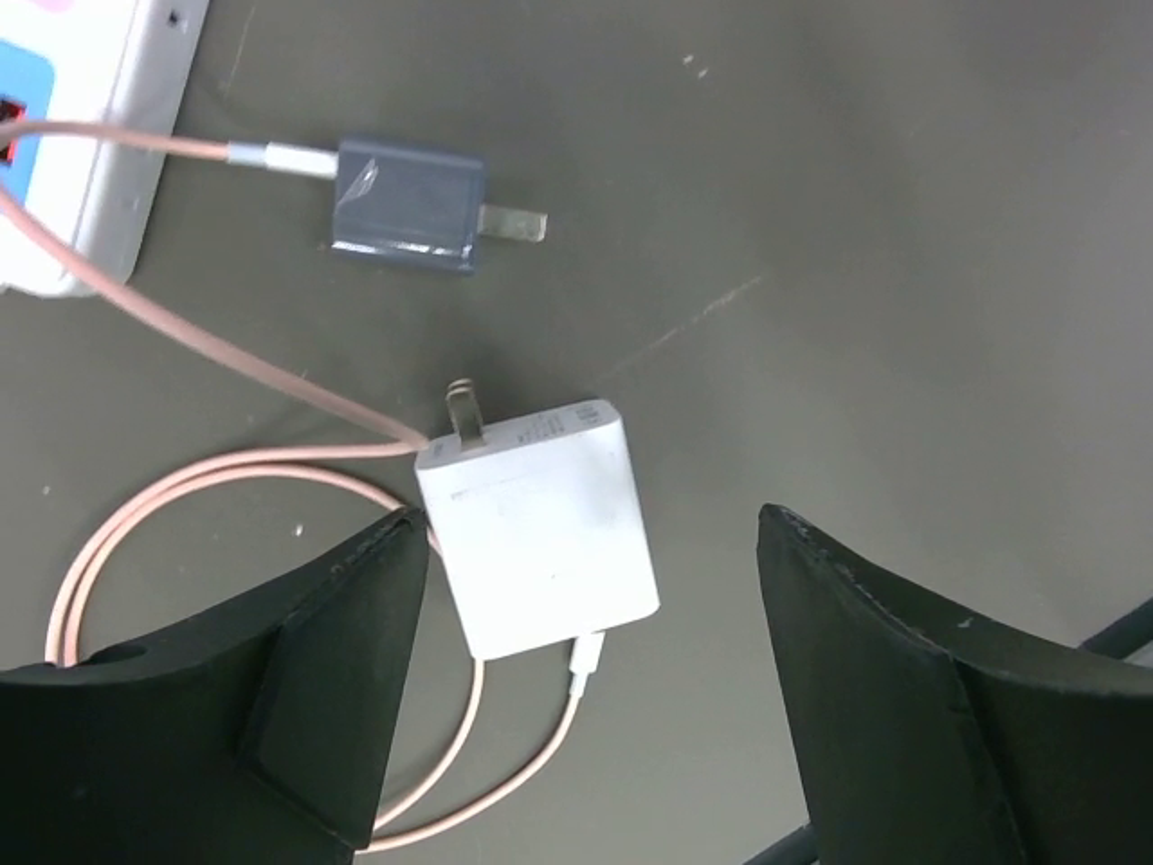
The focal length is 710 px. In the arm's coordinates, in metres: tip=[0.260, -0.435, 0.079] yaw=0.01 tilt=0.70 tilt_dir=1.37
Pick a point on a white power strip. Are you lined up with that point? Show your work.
White power strip: at (101, 62)
Where the gripper would land if it went straight down: (571, 486)
Gap right in the image: about -0.096 m
Gap up in the image: about 0.095 m
Image right, in the arm's axes = (cos(yaw), sin(yaw)) = (cos(0.01), sin(0.01)) = (1.000, 0.010)
Image up, in the arm's axes = (-sin(yaw), cos(yaw)) = (-0.010, 1.000)
Move = gap right * image right + gap up * image up = -0.096 * (1.000, 0.010) + 0.095 * (-0.010, 1.000) = (-0.097, 0.094) m
New position = tip + move = (0.260, -0.435) + (-0.097, 0.094) = (0.163, -0.341) m
Length of the move = sqrt((-0.097)^2 + 0.094^2) = 0.135 m
Lined up (within 0.02 m)? 0.135 >= 0.02, so no
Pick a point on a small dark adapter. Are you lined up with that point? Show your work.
Small dark adapter: at (409, 202)
Where the gripper would land if it went straight down: (571, 486)
Gap right in the image: about -0.035 m
Gap up in the image: about 0.068 m
Image right, in the arm's axes = (cos(yaw), sin(yaw)) = (cos(0.01), sin(0.01)) = (1.000, 0.010)
Image up, in the arm's axes = (-sin(yaw), cos(yaw)) = (-0.010, 1.000)
Move = gap right * image right + gap up * image up = -0.035 * (1.000, 0.010) + 0.068 * (-0.010, 1.000) = (-0.036, 0.068) m
New position = tip + move = (0.260, -0.435) + (-0.036, 0.068) = (0.224, -0.367) m
Length of the move = sqrt((-0.036)^2 + 0.068^2) = 0.077 m
Lined up (within 0.02 m)? 0.077 >= 0.02, so no
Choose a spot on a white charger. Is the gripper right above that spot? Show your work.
White charger: at (530, 496)
Where the gripper would land if it went straight down: (571, 486)
Gap right in the image: about -0.010 m
Gap up in the image: about -0.003 m
Image right, in the arm's axes = (cos(yaw), sin(yaw)) = (cos(0.01), sin(0.01)) = (1.000, 0.010)
Image up, in the arm's axes = (-sin(yaw), cos(yaw)) = (-0.010, 1.000)
Move = gap right * image right + gap up * image up = -0.010 * (1.000, 0.010) + (-0.003) * (-0.010, 1.000) = (-0.010, -0.003) m
New position = tip + move = (0.260, -0.435) + (-0.010, -0.003) = (0.250, -0.438) m
Length of the move = sqrt((-0.010)^2 + (-0.003)^2) = 0.010 m
Lined up (within 0.02 m)? 0.010 < 0.02, so yes
